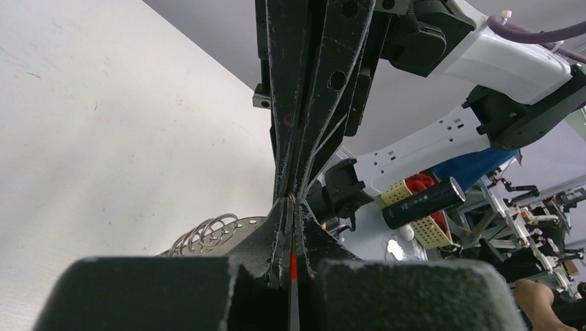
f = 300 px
Width-wise, the black cylinder at (440,196) comes in at 2.5 inches.
A ruler laid along the black cylinder at (440,196) would read about 8.2 inches.
The camera is separated from the black cylinder at (440,196) by 29.7 inches.
The yellow basket at (432,238) is at a depth of 37.4 inches.
